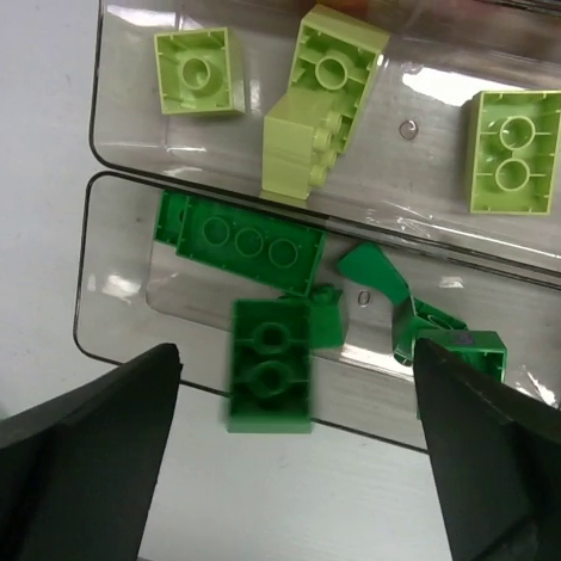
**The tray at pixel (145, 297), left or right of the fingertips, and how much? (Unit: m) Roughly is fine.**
0.08 m left.

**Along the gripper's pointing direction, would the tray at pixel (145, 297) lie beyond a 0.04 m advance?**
Yes.

